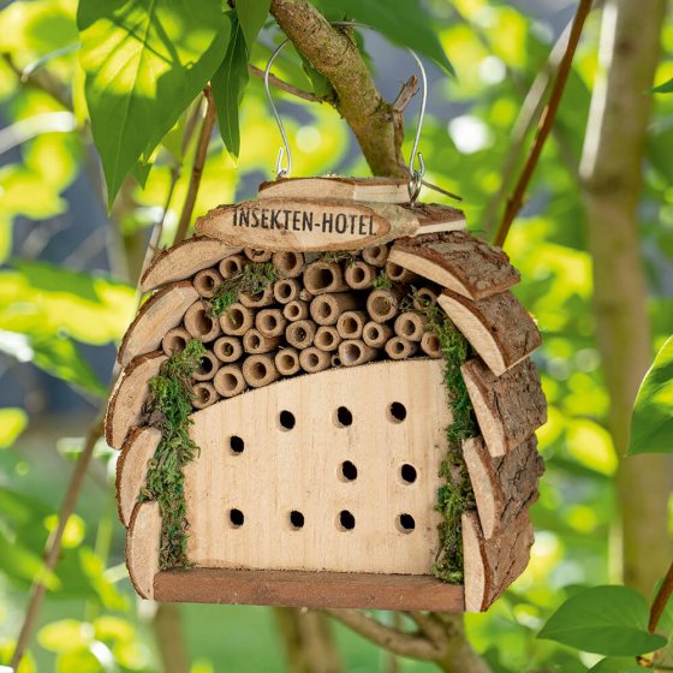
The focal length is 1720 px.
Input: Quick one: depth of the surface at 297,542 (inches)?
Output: Estimated at 32 inches.
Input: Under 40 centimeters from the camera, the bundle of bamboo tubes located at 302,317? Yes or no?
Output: No.
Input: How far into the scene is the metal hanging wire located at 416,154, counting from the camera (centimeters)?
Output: Maybe 82 centimeters.
